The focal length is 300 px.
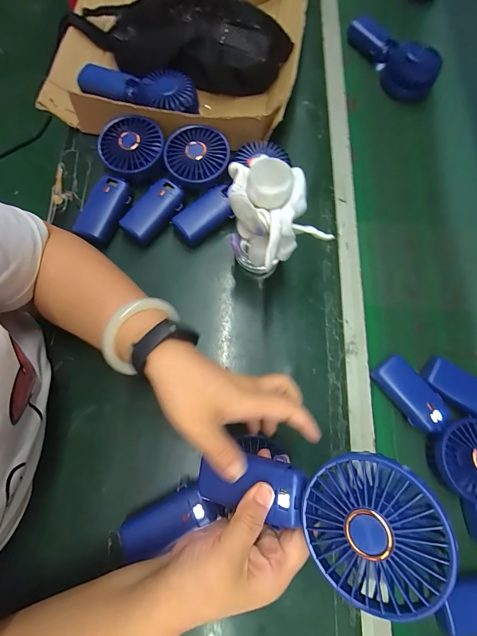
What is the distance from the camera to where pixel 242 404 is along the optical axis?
9.19 inches

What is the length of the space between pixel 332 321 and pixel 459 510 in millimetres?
269

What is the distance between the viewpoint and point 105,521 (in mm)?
318

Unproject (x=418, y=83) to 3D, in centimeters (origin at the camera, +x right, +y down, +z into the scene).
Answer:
(29.7, -38.5, 50.3)

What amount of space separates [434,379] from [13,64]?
1936mm

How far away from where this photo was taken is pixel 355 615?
0.970ft

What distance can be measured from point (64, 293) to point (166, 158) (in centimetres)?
23.2

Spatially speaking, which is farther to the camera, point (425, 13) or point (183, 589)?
point (425, 13)

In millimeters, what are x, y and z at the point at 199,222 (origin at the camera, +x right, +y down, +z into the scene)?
(-52, -128, 409)

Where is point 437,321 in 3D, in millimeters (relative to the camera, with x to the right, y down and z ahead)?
(283, 6, 420)

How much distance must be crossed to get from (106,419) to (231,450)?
0.19 metres

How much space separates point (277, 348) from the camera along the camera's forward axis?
38.9 centimetres

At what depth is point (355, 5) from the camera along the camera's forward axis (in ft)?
2.17

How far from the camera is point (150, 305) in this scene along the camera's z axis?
0.28m

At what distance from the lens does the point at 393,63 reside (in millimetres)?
512

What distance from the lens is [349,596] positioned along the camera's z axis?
0.592ft

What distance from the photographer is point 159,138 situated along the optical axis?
407 mm

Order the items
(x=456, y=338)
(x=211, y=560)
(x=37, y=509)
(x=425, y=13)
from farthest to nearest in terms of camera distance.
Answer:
(x=425, y=13)
(x=456, y=338)
(x=37, y=509)
(x=211, y=560)

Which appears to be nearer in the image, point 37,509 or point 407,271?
point 37,509

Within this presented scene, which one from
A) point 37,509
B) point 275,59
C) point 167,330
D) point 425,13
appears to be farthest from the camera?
point 425,13

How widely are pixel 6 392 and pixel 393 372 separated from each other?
0.39 m

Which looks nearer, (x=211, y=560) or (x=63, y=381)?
(x=211, y=560)

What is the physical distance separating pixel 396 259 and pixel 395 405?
0.21 metres
